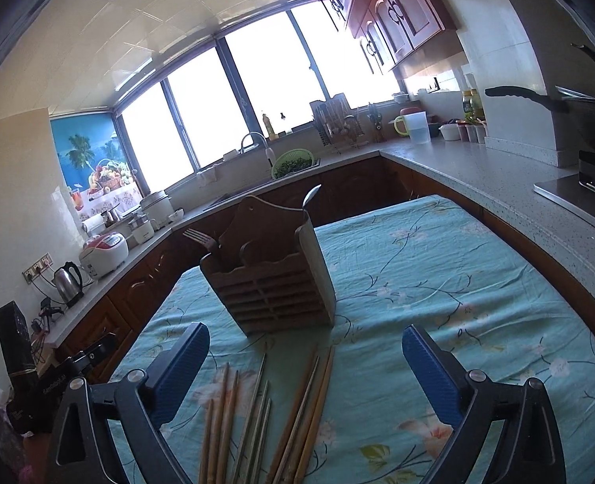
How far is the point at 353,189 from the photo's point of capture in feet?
3.989

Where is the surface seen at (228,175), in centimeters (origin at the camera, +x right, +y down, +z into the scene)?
(-53.1, -51.1, 176.7)

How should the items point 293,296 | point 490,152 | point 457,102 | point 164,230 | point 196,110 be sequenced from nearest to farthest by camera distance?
point 293,296 → point 490,152 → point 457,102 → point 164,230 → point 196,110

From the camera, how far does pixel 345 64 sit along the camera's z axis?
1.465 metres

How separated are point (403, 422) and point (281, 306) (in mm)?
190

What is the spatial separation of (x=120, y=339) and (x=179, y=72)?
208.1 cm

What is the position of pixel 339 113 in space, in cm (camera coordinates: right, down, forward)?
(26.2, -82.8, 139.7)

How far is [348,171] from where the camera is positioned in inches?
46.66

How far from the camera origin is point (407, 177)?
0.814m

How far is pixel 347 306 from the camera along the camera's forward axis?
31.1 centimetres

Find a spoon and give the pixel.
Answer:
(309, 195)

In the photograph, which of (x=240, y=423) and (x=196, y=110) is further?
(x=196, y=110)

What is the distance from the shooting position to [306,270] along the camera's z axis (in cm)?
25.7

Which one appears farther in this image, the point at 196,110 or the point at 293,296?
the point at 196,110

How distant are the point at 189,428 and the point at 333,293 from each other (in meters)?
0.259

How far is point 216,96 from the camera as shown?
165.4 centimetres

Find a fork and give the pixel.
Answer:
(199, 237)

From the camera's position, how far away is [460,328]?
197 mm

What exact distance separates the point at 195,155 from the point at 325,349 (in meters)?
2.045
